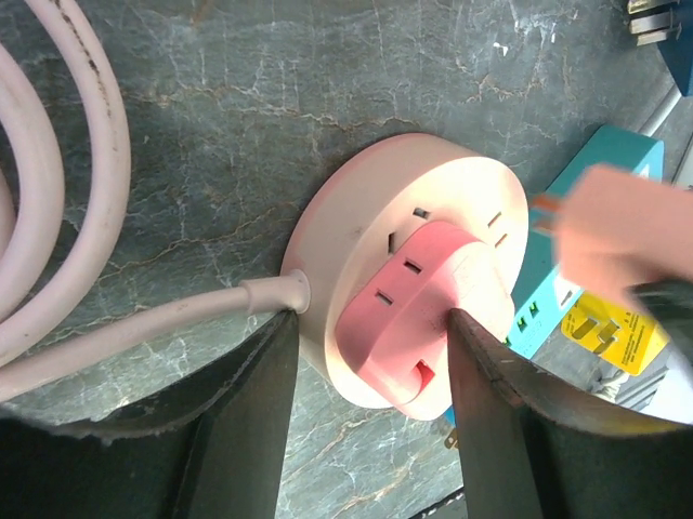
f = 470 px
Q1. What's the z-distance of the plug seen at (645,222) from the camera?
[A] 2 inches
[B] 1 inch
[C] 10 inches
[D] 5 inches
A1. D

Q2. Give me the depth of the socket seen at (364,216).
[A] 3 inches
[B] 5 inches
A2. B

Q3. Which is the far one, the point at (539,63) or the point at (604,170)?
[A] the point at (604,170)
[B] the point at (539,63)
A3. B

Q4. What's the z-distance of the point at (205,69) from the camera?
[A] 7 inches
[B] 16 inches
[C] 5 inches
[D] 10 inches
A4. C

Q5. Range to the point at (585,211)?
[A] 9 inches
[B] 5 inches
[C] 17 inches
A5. B

